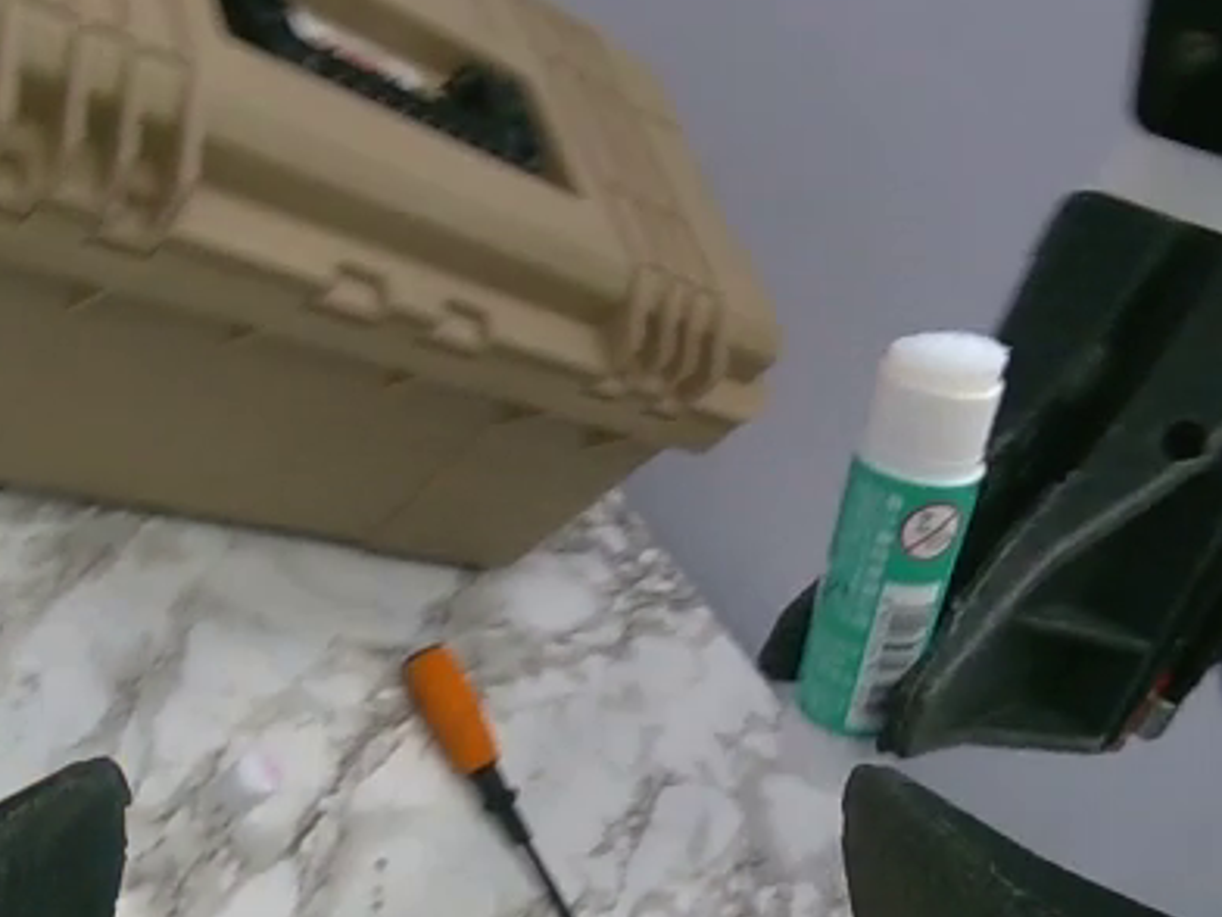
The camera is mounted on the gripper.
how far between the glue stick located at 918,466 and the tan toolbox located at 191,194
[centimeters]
Roughly 28.9 cm

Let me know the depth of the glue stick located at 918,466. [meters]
Roughly 0.178 m

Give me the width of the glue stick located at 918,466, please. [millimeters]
Roughly 19 mm

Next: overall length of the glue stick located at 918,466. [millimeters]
Roughly 65 mm

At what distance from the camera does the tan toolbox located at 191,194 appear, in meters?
Roughly 0.385 m

